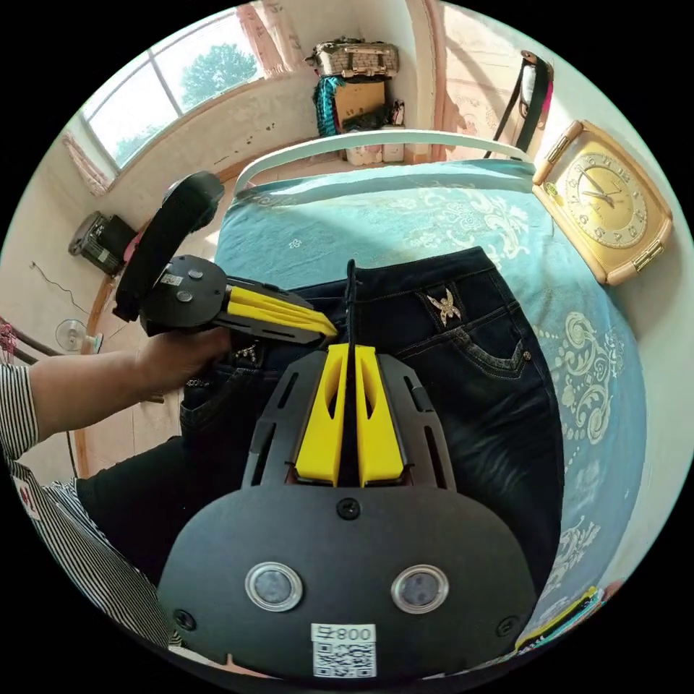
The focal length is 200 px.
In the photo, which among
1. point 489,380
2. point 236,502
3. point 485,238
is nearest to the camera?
point 236,502

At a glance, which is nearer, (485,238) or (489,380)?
(489,380)

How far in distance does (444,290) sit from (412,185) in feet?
0.999

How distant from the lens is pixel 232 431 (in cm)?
22.1

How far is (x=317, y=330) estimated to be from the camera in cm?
17.8

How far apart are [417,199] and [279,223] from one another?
282 mm

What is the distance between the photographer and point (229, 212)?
0.375m

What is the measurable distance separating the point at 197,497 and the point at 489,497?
1.270ft

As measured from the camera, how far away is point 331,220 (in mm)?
327

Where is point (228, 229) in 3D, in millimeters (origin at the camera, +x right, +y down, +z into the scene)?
(-271, -279, 361)

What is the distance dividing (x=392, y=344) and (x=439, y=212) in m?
0.297

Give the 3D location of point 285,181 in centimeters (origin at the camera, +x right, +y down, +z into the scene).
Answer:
(-15.8, -42.5, 38.3)

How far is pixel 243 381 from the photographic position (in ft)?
0.790

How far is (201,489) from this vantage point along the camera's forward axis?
19.6 centimetres

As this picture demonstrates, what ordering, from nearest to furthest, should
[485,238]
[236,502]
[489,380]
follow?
[236,502], [489,380], [485,238]

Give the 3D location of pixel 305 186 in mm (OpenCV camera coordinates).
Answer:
(-101, -387, 373)

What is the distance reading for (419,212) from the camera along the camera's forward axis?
0.316 metres

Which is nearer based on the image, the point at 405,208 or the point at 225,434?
the point at 225,434

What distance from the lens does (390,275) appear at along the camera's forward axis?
248 mm

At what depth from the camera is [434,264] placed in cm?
24.8

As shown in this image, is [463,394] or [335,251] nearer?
[463,394]

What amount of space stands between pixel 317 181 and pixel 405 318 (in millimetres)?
412
